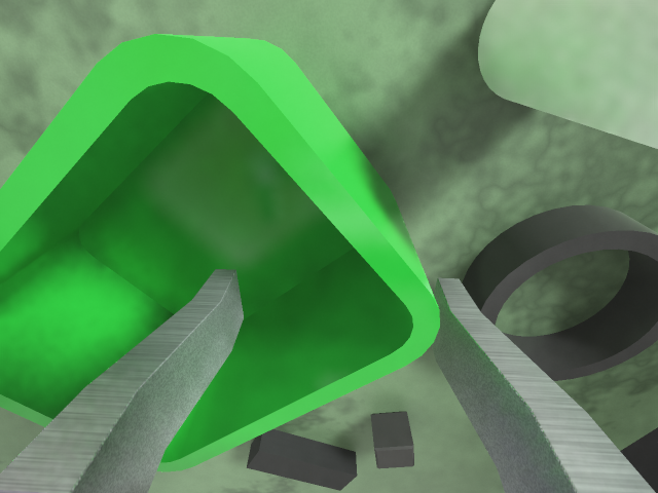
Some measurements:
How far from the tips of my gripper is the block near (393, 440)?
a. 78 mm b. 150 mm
b. 150 mm
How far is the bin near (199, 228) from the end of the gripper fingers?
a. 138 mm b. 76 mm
b. 76 mm
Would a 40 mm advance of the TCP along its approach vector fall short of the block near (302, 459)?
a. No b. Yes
a. No
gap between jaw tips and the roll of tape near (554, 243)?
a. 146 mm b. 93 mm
b. 93 mm
